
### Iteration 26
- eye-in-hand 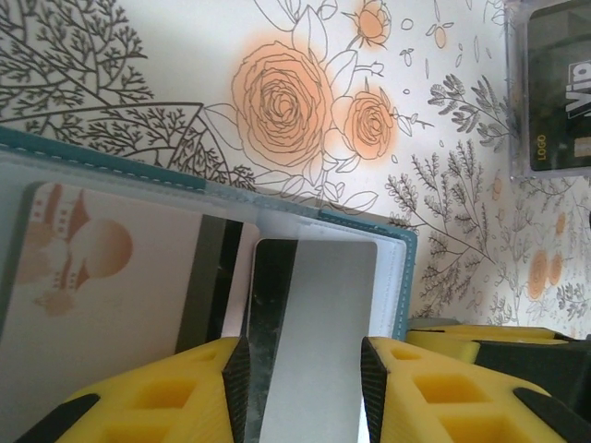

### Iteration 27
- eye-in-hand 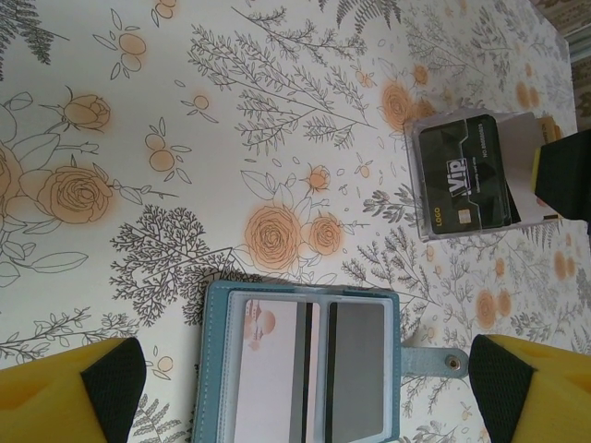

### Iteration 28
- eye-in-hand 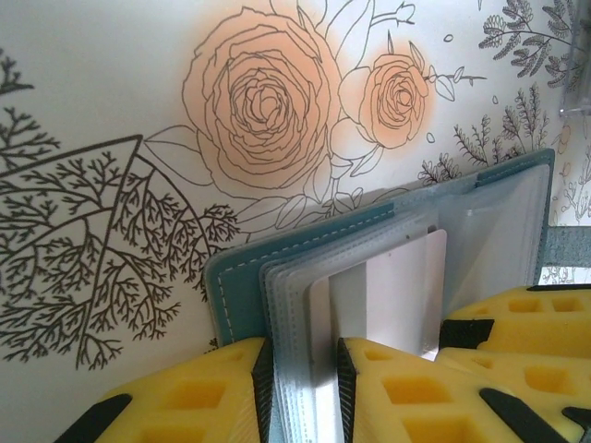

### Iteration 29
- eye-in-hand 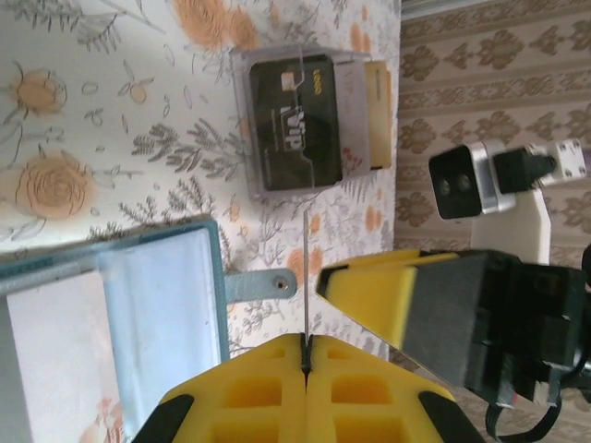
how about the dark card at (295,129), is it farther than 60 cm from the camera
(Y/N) N
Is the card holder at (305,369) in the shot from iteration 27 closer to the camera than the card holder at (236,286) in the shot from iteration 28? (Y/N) N
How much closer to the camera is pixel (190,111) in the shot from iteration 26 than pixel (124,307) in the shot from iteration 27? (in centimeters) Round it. 7 cm
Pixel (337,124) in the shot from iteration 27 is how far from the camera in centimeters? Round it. about 27 cm
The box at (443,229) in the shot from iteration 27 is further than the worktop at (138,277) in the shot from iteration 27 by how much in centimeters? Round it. about 13 cm
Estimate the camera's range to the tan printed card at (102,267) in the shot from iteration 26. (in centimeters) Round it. about 8 cm
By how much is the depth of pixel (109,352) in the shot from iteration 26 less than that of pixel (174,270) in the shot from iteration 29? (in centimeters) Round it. 11 cm
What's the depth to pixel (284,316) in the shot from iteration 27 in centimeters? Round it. about 21 cm
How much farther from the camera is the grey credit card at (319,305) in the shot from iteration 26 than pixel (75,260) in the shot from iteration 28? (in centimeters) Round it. 6 cm
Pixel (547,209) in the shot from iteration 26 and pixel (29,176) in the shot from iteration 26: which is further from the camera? pixel (547,209) in the shot from iteration 26
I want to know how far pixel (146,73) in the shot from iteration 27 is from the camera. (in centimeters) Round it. about 19 cm
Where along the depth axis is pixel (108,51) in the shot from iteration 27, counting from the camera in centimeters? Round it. about 18 cm
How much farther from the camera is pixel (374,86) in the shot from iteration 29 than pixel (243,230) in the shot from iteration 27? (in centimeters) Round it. 9 cm
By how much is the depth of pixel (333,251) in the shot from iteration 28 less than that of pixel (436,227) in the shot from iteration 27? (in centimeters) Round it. 22 cm
